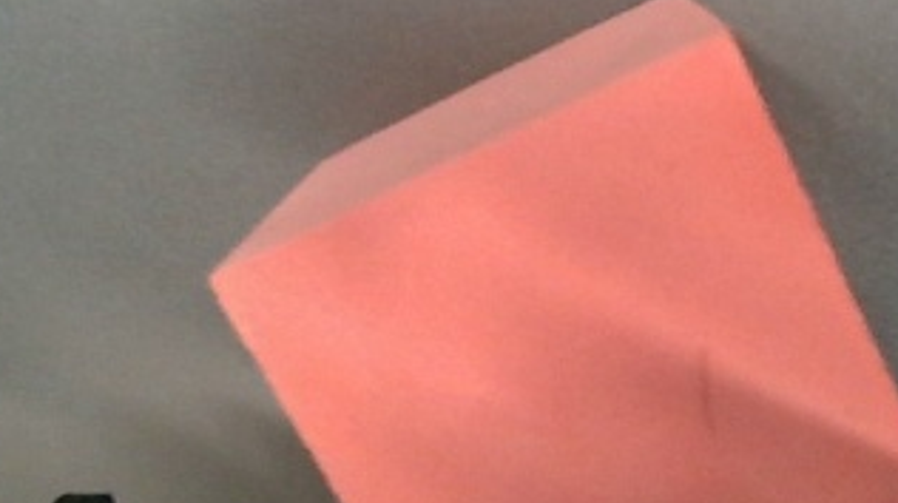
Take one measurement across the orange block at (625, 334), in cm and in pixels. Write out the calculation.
Physical size ≈ 6.2 cm
Edges: (324, 476), (826, 241)
Size in the image = √((826 - 324)² + (476 - 241)²) = 554 px
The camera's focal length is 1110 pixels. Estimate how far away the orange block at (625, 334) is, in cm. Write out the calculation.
Depth = focal length × physical size / size in the image = 1110 × 6.2 / 554 = 12.4 cm
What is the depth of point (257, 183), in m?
0.179
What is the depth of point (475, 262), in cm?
12.0
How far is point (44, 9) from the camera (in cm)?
17.5
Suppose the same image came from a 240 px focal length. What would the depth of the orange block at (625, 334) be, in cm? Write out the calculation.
Depth = focal length × physical size / size in the image = 240 × 6.2 / 554 = 2.7 cm
